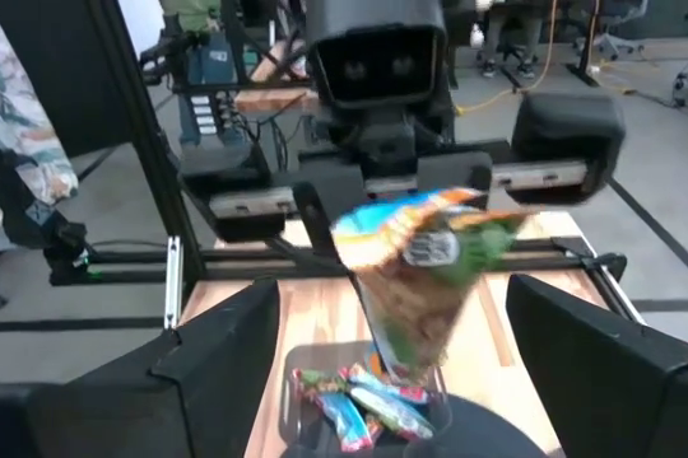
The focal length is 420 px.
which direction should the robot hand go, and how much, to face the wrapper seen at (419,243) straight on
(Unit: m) right: 0.001, then up: 0.022
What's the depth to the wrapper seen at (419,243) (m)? 0.086
